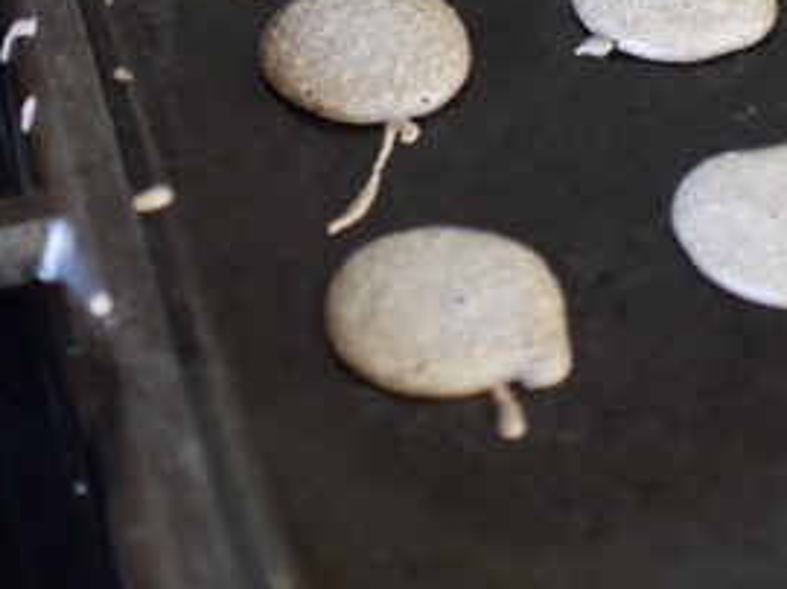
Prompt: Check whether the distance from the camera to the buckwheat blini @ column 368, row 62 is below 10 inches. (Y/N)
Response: N

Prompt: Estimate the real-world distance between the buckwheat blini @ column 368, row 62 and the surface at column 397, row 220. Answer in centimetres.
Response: roughly 4.8 centimetres

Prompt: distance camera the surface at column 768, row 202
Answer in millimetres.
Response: roughly 678 millimetres

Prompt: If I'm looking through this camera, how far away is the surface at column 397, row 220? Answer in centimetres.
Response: roughly 68.1 centimetres

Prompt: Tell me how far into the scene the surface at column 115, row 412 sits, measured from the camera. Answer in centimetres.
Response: roughly 59.9 centimetres

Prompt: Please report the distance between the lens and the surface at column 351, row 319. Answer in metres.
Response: roughly 0.653 metres

